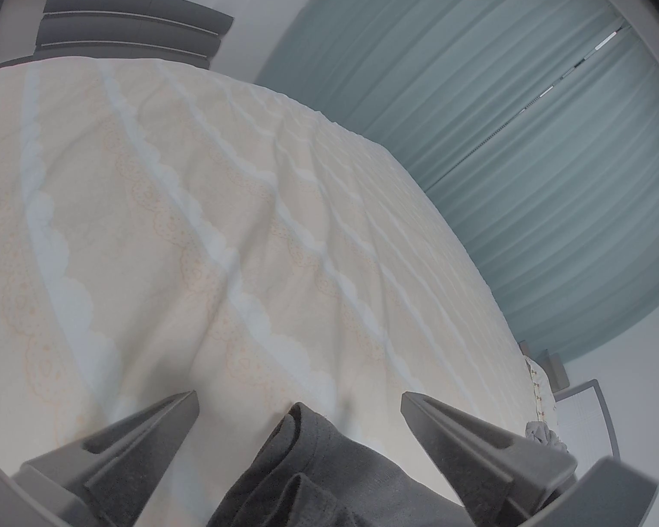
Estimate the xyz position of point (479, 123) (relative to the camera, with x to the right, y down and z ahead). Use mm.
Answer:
(852, -797, 1047)

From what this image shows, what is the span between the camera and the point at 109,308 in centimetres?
6.1

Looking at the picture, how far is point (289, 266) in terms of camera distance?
14.3 cm

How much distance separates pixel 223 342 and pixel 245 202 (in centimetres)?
10.0

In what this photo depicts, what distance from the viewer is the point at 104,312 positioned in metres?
0.058

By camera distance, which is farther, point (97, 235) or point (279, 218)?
point (279, 218)

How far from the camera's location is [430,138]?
120.0cm

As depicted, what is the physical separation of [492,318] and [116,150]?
2.915ft

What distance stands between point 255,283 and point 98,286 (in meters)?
0.077

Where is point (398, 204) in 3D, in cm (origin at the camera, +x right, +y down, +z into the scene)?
(14.4, -12.4, 46.3)

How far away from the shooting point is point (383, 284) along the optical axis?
216mm

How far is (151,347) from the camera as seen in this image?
0.212 ft

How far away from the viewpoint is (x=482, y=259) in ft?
4.282

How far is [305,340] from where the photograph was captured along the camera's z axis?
0.119 meters

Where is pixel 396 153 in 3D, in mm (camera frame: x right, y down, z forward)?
(419, -678, 1316)

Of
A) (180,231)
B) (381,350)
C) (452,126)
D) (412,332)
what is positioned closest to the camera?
(180,231)

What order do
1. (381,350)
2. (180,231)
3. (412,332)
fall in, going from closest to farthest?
1. (180,231)
2. (381,350)
3. (412,332)

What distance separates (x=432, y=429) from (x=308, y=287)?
10.3cm

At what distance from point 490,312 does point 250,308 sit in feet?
2.666

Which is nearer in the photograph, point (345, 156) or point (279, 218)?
point (279, 218)

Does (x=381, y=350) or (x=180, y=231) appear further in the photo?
(x=381, y=350)

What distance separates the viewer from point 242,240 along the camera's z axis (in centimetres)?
12.5

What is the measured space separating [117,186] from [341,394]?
0.175m
